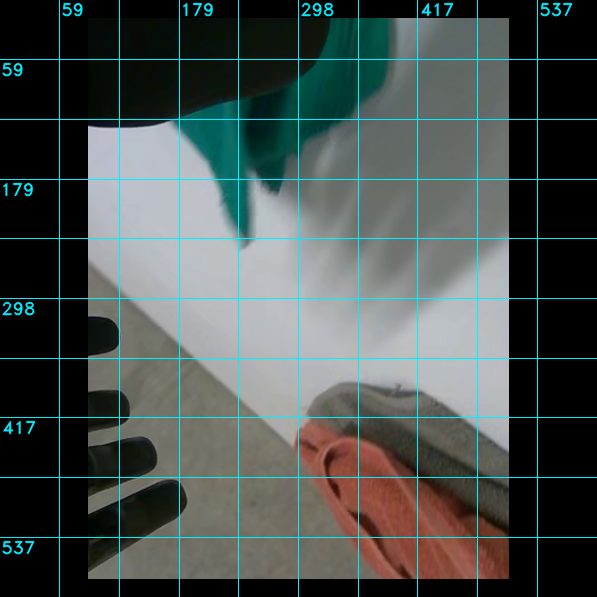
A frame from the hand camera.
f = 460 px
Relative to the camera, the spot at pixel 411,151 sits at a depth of 20.7 cm.
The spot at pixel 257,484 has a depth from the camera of 63.7 cm.
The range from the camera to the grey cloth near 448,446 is 31.6 cm.
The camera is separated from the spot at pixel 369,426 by 37.2 cm.
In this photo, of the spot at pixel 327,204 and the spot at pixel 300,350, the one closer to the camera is the spot at pixel 327,204.
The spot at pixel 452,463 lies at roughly 31.7 cm from the camera.
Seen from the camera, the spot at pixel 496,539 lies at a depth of 27.8 cm.
